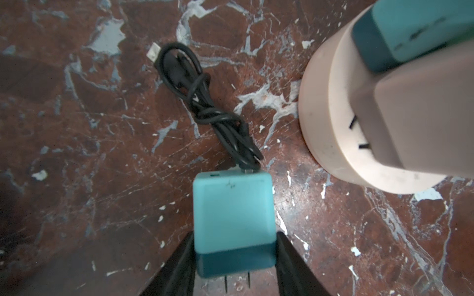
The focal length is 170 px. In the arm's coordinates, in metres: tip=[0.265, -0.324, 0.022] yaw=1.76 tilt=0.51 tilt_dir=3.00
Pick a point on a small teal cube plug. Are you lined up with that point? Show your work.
Small teal cube plug: pixel (231, 210)
Spot straight below the gripper: (235, 241)
Error right in the image ≈ -0.005 m
Error up in the image ≈ 0.022 m
Image right, in the arm's axes = (cos(yaw), sin(yaw)) = (cos(1.76), sin(1.76)) = (-0.188, 0.982)
Image up, in the arm's axes = (-sin(yaw), cos(yaw)) = (-0.982, -0.188)
Move = error right × image right + error up × image up = -0.005 × (-0.188, 0.982) + 0.022 × (-0.982, -0.188) = (-0.021, -0.009) m
Goal = tip + move = (0.265, -0.324) + (-0.021, -0.009) = (0.244, -0.333) m
Distance to move = √((-0.021)² + (-0.009)²) = 0.023 m
Lined up (within 0.02 m)? 0.023 ≥ 0.02, so no
